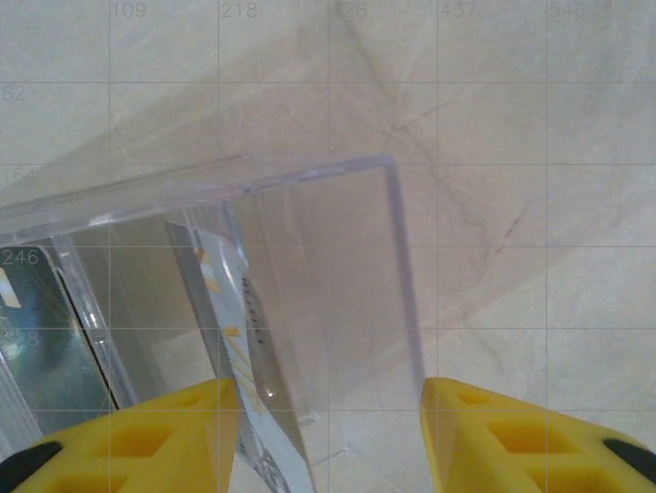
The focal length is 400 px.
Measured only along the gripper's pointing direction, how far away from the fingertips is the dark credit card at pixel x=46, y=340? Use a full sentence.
Moving straight along its axis, the tool tip reaches the level of the dark credit card at pixel x=46, y=340 after 3.1 cm.

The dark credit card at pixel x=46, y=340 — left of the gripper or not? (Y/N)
Y

